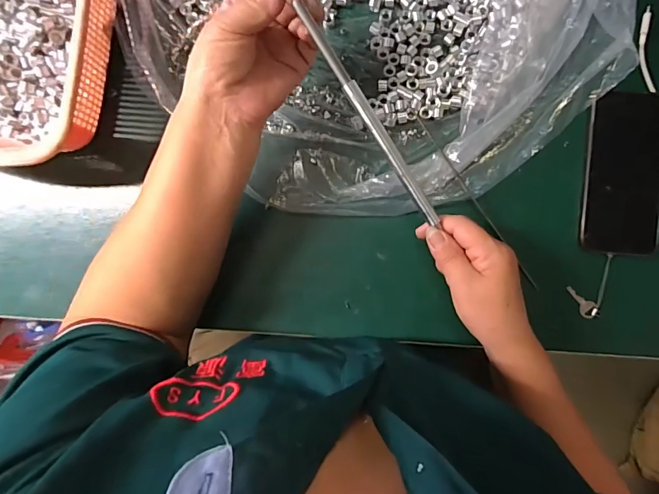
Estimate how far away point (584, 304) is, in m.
0.422
